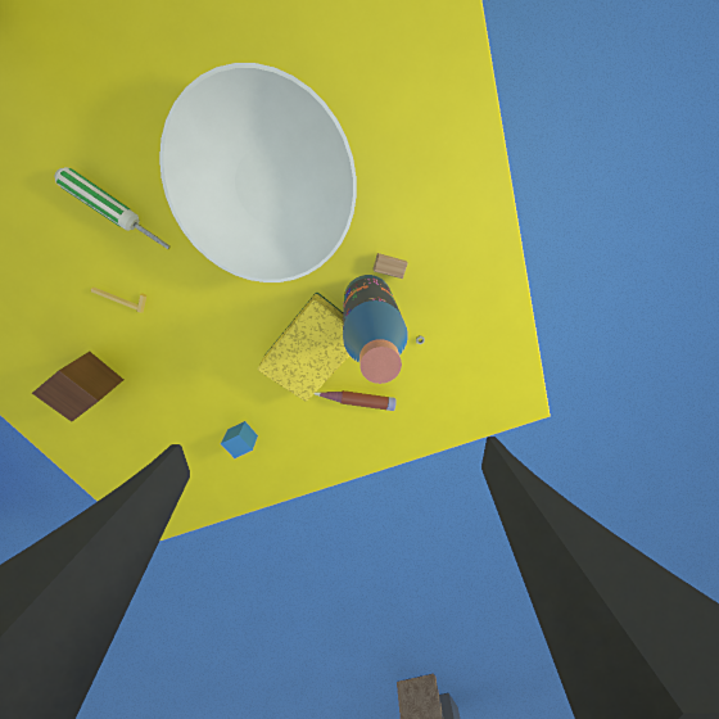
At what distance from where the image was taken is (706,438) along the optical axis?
1.333m

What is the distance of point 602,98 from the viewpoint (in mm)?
813

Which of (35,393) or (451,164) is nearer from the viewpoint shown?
(451,164)

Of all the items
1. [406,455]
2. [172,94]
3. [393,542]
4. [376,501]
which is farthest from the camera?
[393,542]

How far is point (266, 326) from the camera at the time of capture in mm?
398

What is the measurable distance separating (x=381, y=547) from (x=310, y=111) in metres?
1.713

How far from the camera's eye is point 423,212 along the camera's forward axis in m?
0.346

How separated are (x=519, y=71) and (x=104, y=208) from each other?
0.947 metres

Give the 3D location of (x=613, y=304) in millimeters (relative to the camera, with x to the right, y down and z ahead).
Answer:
(813, -175, 1059)

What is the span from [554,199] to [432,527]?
1373mm

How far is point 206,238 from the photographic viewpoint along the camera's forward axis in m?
0.319

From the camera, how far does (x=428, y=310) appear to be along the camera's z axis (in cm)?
39.5

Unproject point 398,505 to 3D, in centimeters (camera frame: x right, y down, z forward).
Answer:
(17.2, 63.8, 144.8)

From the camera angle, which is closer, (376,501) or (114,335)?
(114,335)

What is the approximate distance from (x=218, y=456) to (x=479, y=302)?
0.419 meters

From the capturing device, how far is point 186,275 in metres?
0.367

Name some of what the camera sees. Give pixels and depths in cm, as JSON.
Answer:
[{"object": "block", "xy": [389, 266], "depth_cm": 35.5}, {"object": "bowl", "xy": [258, 172], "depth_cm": 32.1}, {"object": "marker", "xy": [360, 399], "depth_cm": 43.0}, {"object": "screwdriver", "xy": [102, 202], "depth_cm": 31.5}, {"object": "bottle", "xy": [374, 329], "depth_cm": 25.4}, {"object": "sponge", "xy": [307, 349], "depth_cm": 37.5}]

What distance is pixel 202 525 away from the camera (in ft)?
1.816
